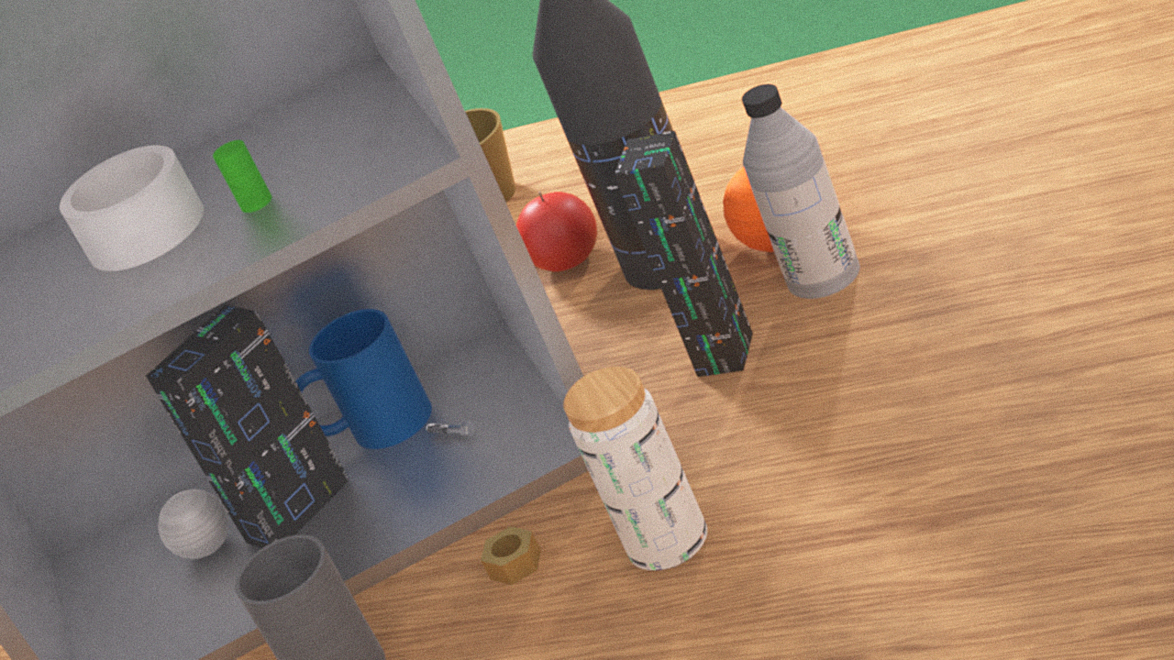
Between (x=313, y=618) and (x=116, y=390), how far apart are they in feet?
1.19

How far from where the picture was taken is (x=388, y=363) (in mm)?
1648

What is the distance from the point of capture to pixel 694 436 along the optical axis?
157.1 cm

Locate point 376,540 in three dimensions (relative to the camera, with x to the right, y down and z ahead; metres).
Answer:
(-0.166, 0.166, 1.581)

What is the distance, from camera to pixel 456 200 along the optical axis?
163.0cm

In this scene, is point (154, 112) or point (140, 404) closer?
point (154, 112)

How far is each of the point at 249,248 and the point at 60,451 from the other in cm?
36.4

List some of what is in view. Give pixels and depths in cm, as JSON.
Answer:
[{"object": "box", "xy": [684, 253], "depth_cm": 155.7}, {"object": "mug", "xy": [368, 379], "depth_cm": 164.3}]

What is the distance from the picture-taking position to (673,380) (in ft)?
5.38

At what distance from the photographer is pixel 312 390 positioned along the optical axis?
1741 millimetres

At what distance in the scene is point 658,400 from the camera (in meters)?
1.63

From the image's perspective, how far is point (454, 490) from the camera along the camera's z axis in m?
1.60

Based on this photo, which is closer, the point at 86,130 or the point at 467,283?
the point at 86,130

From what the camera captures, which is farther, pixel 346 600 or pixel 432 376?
pixel 432 376

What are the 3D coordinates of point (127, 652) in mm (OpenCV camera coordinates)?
(-362, 254, 1578)

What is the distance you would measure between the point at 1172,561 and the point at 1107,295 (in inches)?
11.81

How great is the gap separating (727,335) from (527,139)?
21.53 inches

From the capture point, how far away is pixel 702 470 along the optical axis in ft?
5.03
